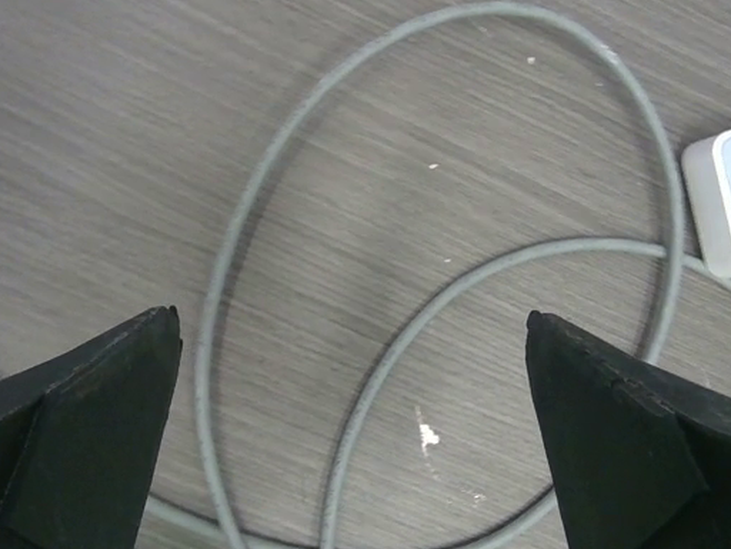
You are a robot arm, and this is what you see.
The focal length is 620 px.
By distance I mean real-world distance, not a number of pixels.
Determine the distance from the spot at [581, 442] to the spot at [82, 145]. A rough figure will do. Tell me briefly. Estimated: 10 inches.
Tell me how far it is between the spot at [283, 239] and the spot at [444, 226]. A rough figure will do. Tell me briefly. Looks like 3 inches.
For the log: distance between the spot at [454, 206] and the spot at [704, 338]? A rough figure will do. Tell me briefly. Looks like 6 inches.
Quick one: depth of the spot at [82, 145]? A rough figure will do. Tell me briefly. Close to 11 inches.
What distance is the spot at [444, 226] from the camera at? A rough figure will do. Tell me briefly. It's about 12 inches away.
